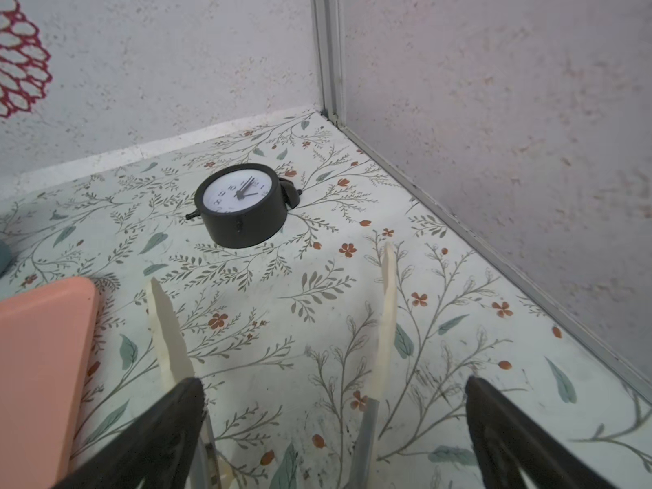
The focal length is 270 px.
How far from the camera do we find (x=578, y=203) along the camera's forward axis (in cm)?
21.5

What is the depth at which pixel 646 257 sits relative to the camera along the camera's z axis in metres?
0.19

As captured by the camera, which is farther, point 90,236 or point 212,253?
point 90,236

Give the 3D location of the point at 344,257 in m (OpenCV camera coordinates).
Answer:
(0.018, 0.011, 0.260)

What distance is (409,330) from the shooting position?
207mm

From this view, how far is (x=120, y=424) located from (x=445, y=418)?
0.686 ft

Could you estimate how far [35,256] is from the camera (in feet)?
1.01

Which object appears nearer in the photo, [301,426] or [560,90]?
[301,426]

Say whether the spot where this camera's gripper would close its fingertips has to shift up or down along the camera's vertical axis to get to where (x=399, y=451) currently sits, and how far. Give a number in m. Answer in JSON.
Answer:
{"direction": "down", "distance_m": 0.065}

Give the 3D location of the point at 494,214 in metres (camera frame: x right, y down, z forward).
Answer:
(0.185, -0.031, 0.292)

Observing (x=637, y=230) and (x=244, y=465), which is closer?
(x=244, y=465)

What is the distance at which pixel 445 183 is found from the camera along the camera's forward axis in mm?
343

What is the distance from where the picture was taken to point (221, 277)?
10.28 inches

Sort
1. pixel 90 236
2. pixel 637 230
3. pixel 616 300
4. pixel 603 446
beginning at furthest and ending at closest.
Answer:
pixel 90 236
pixel 616 300
pixel 637 230
pixel 603 446

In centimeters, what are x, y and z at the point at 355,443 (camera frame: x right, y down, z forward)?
(1.8, 11.1, 16.5)

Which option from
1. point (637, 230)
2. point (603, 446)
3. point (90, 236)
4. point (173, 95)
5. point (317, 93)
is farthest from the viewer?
point (317, 93)

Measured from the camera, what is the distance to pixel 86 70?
1.257 ft

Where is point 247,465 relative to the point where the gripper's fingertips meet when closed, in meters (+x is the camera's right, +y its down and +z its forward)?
(-0.048, 0.073, 0.070)

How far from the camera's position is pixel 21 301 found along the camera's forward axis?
255mm

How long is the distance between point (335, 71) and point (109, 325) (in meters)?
0.47

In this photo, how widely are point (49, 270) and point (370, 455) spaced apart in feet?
1.14

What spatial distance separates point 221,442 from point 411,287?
6.66 inches

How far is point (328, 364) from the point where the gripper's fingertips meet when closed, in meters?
0.11

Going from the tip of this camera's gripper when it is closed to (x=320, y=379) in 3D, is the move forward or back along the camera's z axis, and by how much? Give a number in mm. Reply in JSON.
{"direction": "forward", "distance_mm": 96}

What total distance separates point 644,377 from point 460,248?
165 mm

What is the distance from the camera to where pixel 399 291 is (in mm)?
229

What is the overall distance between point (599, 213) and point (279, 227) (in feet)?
0.91
